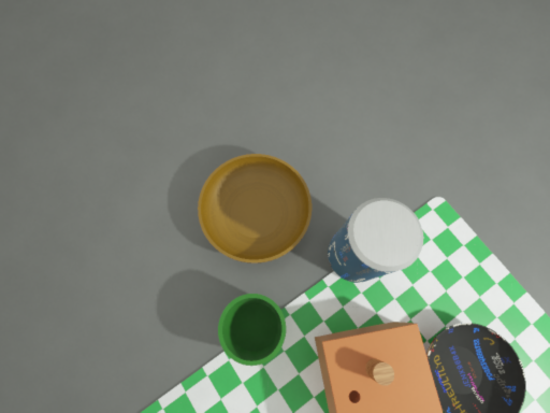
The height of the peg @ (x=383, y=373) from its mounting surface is 2.5 cm.
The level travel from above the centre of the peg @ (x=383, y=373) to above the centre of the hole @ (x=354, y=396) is 3.1 cm.
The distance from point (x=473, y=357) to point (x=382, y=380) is 15.2 cm.
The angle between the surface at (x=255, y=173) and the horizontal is 35°.
